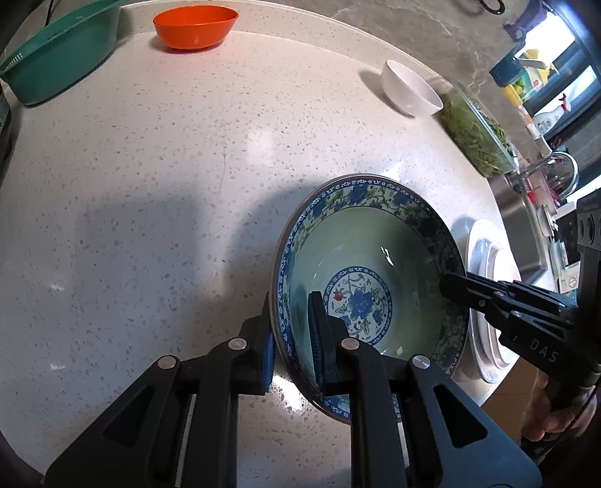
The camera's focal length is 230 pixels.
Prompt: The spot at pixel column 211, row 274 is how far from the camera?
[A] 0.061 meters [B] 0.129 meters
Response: B

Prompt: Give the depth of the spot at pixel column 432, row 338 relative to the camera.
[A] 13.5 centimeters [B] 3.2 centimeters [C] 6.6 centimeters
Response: A

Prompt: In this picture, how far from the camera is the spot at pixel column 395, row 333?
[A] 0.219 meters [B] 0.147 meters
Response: B

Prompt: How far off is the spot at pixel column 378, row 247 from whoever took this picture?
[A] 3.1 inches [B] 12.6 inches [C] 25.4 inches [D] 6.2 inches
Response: D

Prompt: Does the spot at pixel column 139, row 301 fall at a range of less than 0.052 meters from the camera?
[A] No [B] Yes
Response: A

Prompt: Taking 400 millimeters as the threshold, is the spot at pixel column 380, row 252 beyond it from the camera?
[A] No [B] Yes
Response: A

